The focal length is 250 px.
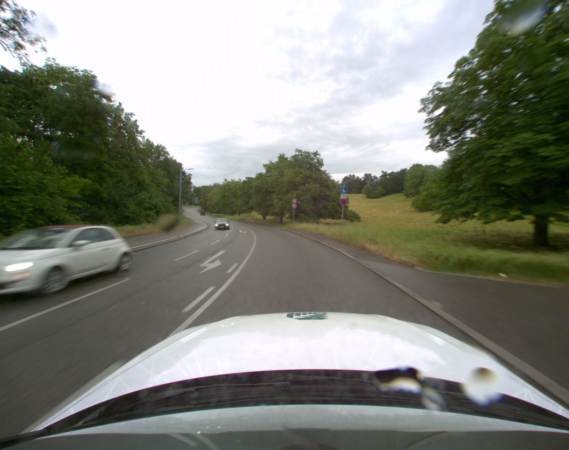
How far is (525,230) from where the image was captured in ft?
50.5

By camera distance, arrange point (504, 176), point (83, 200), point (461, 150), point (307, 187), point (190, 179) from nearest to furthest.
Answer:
point (504, 176) → point (461, 150) → point (83, 200) → point (307, 187) → point (190, 179)

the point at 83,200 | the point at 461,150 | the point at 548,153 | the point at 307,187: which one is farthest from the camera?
the point at 307,187

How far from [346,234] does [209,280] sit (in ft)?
31.6

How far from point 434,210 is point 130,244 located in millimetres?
13973

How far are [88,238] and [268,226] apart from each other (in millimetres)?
30504

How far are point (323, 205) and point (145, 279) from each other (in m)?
30.6

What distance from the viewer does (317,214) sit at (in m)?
35.5

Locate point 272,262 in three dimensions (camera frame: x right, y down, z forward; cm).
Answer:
(-39, 128, 887)

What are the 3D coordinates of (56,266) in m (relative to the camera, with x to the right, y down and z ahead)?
(-5.22, 0.93, 6.24)

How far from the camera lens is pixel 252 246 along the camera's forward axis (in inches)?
554

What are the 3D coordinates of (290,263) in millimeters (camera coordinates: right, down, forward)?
(252, 1275, 8542)

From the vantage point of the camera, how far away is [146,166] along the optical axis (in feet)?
134

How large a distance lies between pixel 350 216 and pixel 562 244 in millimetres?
29197

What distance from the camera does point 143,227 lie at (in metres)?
24.7

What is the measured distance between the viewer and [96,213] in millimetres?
23652

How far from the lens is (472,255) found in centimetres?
679

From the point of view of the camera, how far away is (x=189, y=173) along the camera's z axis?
66.0 metres

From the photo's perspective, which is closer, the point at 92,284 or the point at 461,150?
the point at 92,284

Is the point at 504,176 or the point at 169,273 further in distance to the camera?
the point at 504,176

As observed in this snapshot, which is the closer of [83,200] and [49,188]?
[49,188]

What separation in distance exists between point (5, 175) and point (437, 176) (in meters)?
23.9

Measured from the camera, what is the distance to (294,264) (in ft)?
26.8
